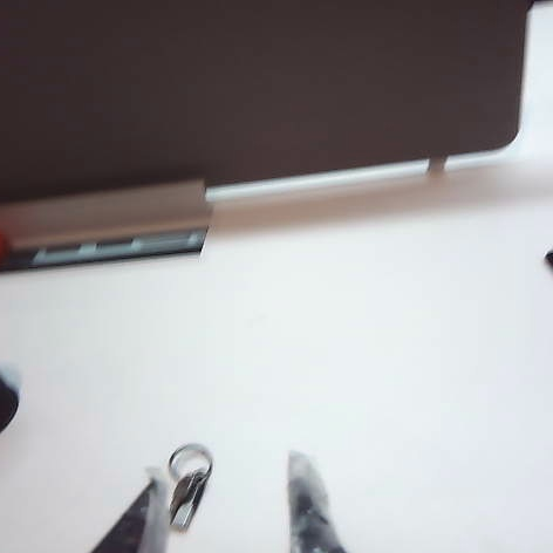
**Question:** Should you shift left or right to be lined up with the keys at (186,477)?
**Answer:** For the keys at (186,477), it's left.

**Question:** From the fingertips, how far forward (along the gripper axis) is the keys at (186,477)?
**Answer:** Roughly 22cm.

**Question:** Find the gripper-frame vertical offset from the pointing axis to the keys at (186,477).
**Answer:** It's 29cm down.

